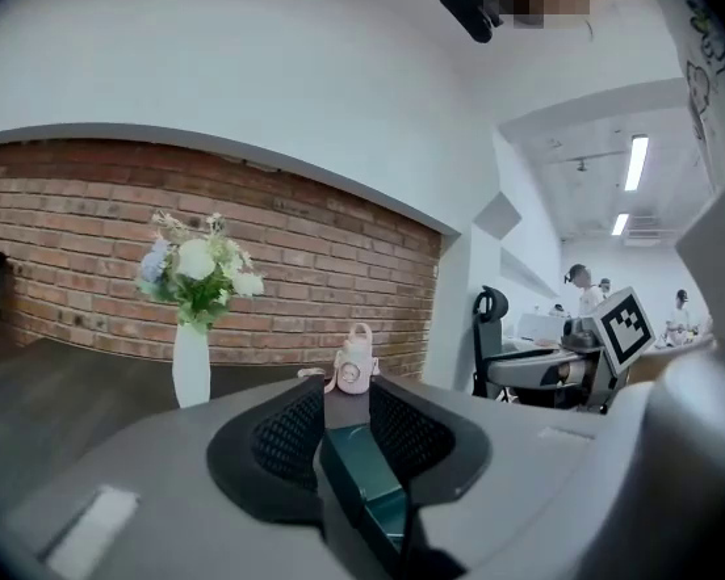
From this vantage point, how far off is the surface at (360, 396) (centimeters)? 54 centimeters
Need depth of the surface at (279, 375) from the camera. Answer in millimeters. 567 millimeters
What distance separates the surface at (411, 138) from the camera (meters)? 0.73 meters
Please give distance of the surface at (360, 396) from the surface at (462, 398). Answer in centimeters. 54 centimeters
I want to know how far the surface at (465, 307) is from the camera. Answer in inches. 37 inches
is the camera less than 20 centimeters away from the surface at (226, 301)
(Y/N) N
